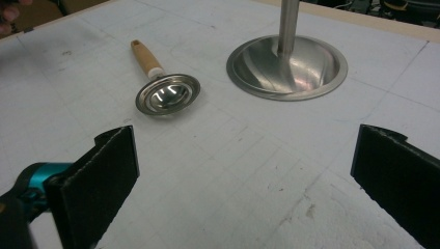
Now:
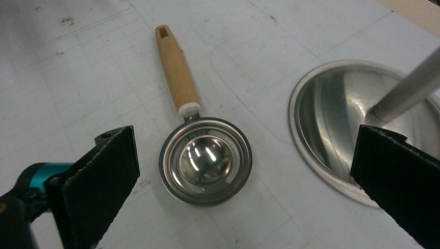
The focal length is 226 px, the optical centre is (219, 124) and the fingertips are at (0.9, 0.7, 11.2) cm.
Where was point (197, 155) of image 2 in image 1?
[162, 92]
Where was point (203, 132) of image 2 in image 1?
[166, 84]
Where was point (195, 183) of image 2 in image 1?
[161, 107]
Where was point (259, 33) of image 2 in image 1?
[204, 35]
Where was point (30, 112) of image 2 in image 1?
[40, 101]
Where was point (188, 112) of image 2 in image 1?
[155, 74]
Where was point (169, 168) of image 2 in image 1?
[143, 105]
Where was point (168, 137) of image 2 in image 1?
[141, 90]
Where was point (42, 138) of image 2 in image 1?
[49, 113]
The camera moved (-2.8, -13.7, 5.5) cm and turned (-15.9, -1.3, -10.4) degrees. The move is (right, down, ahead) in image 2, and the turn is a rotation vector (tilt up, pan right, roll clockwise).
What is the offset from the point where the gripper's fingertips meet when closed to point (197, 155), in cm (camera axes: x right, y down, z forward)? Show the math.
Same point in image 1: (162, 92)
Lens distortion: small
Without the rotation = (162, 92) rotated by (15.9, 1.3, 10.4) degrees = (176, 14)
Shift in y = 14 - 155 = -141 px
Pixels from centre = 14 - 124 = -110 px
Depth = (focal length · move down - pixels from centre · move ahead) / shift = (226 · (-13.7) - (-110) · 5.5) / (-141) = (-3096.2 - (-605)) / (-141) = -2491.2 / (-141) = 17.7 cm
Right of the camera = (x - centre x) · depth / focal length = (197 - 219) · 17.7 / 226 = -1.7 cm
Down from the camera = (y - centre y) · depth / focal length = (155 - 124) · 17.7 / 226 = 2.4 cm
Offset = (right, down, depth) - fingertips = (-1.7, 2.4, 17.7) - (0.9, 0.7, 11.2) = (-2.6, 1.7, 6.5) cm
Between the fingers? no
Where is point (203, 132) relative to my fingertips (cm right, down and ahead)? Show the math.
Same point in image 1: (166, 84)
Lens distortion: small
Without the rotation = (166, 84) rotated by (15.9, 1.3, 10.4) degrees = (181, 5)
Shift in y = 5 - 132 = -127 px
Pixels from centre = 5 - 124 = -119 px
Depth = (focal length · move down - pixels from centre · move ahead) / shift = (226 · (-13.7) - (-119) · 5.5) / (-127) = (-3096.2 - (-654.5)) / (-127) = -2441.7 / (-127) = 19.2 cm
Right of the camera = (x - centre x) · depth / focal length = (203 - 219) · 19.2 / 226 = -1.4 cm
Down from the camera = (y - centre y) · depth / focal length = (132 - 124) · 19.2 / 226 = 0.7 cm
Offset = (right, down, depth) - fingertips = (-1.4, 0.7, 19.2) - (0.9, 0.7, 11.2) = (-2.3, 0.0, 8.0) cm
Between the fingers? no
